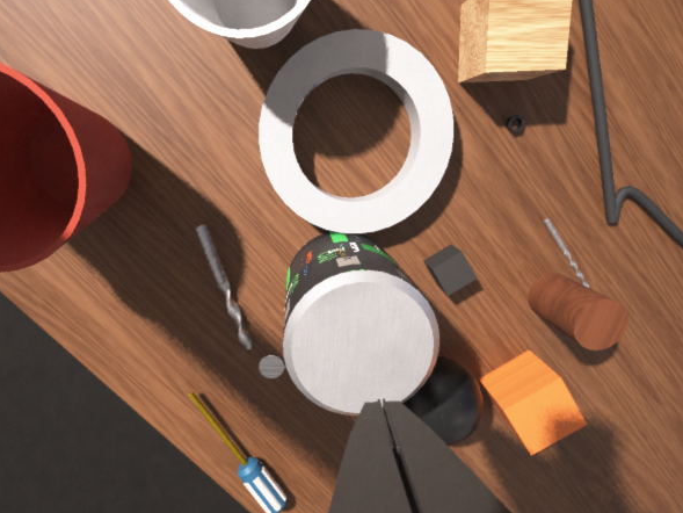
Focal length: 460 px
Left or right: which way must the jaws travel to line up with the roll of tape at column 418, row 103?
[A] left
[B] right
B
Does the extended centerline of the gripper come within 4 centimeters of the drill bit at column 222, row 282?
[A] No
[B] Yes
A
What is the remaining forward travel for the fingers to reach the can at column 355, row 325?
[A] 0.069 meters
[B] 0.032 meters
A
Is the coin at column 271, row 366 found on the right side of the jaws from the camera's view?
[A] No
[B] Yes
A
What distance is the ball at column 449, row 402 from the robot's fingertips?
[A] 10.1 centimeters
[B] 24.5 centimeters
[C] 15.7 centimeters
C
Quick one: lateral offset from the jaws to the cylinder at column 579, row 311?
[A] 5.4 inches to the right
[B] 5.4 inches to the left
A
